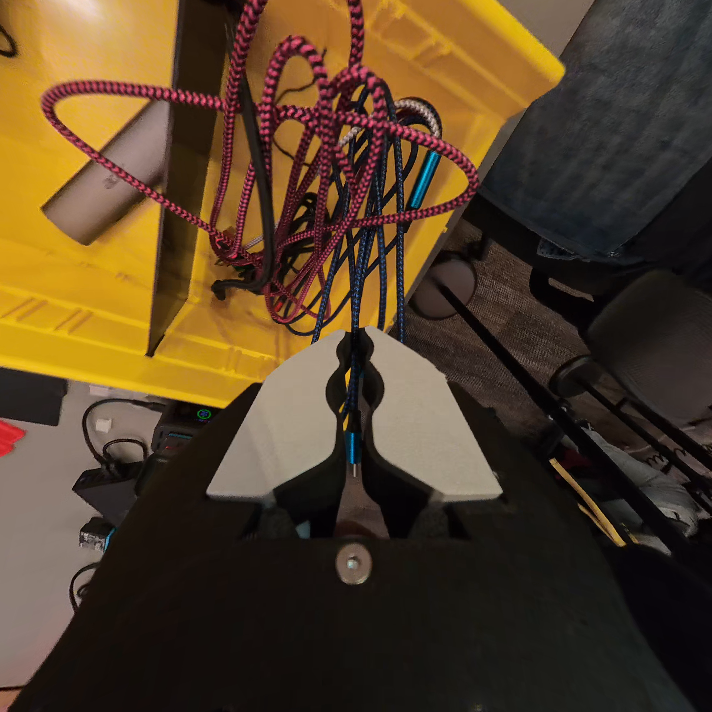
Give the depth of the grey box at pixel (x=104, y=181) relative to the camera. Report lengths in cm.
Around 18.0 cm.
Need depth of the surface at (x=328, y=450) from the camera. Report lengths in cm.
The surface at (x=328, y=450) sits about 7.2 cm away.
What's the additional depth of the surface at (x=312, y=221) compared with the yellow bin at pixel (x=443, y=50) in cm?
Looks like 7.2 cm.
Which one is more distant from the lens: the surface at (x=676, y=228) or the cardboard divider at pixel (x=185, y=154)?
That would be the surface at (x=676, y=228).
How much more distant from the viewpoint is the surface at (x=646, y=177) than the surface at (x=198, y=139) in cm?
7.2 cm farther.
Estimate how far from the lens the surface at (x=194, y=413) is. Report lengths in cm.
Approximately 30.2 cm.
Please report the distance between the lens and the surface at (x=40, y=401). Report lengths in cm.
Estimated at 29.8 cm.
